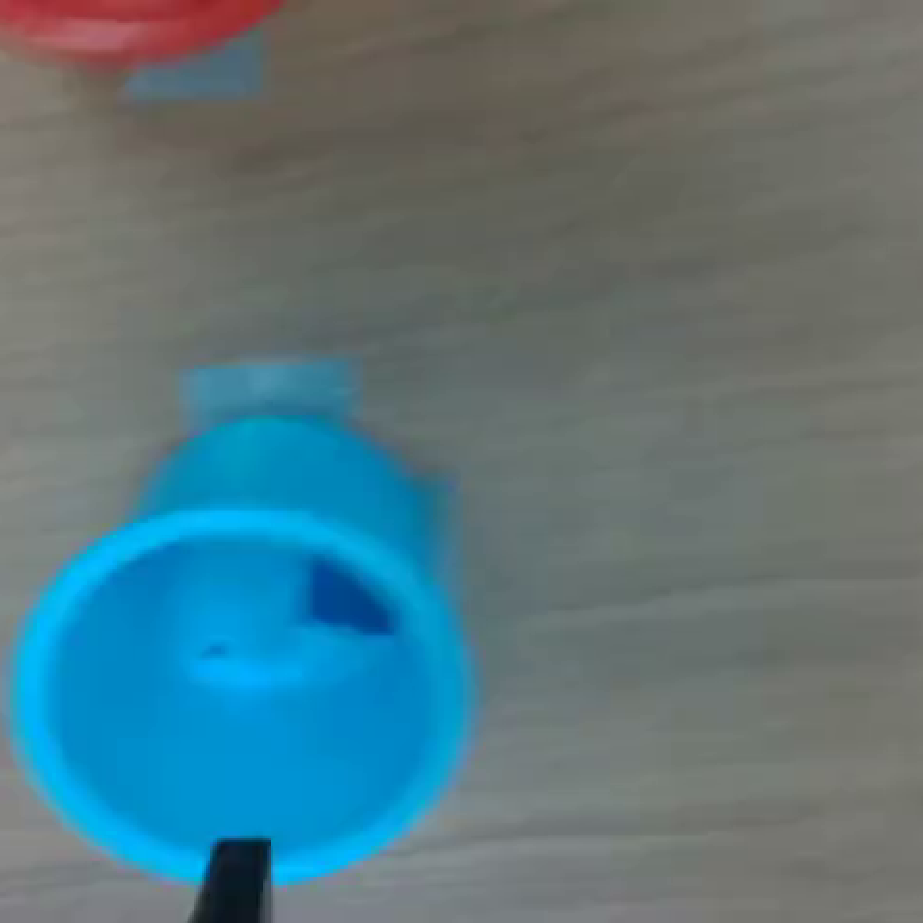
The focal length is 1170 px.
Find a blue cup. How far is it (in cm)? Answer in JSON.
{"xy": [241, 668], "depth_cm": 33.6}
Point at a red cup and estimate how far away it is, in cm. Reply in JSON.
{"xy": [114, 33], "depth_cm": 20.0}
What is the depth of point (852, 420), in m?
0.303
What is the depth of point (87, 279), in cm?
29.5
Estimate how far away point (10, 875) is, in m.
0.380
